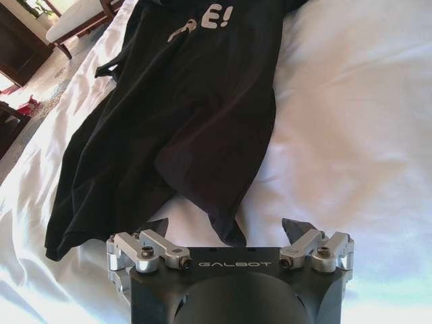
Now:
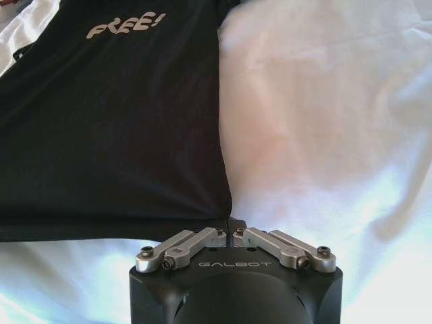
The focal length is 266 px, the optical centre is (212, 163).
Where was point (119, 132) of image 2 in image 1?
[196, 162]
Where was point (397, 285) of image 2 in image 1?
out of view
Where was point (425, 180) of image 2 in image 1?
out of view
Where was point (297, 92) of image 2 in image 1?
[408, 104]
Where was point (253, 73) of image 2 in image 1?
[343, 83]
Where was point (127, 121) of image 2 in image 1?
[203, 150]
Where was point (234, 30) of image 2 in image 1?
[311, 33]
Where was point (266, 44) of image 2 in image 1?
[355, 46]
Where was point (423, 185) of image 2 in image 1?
out of view
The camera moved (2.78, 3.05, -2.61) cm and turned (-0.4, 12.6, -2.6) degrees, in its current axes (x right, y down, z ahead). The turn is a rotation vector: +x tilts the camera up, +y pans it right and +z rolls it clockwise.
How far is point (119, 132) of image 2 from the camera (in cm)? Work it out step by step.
Match in image 1: (196, 162)
Lens distortion: small
Without the rotation = (196, 162) rotated by (0.4, -12.6, 2.6) degrees = (136, 158)
Shift in y = 158 - 132 = 26 px
Pixels from centre = 158 - 163 = -5 px
Depth = (focal length · move down - pixels from centre · move ahead) / shift = (266 · 3.05 - (-5) · (-2.61)) / 26 = (811.3 - 13.05) / 26 = 798.25 / 26 = 30.7 cm
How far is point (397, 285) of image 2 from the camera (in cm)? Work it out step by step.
Match in image 1: out of view, so can't triangulate
Estimated depth ≈ 19.1 cm
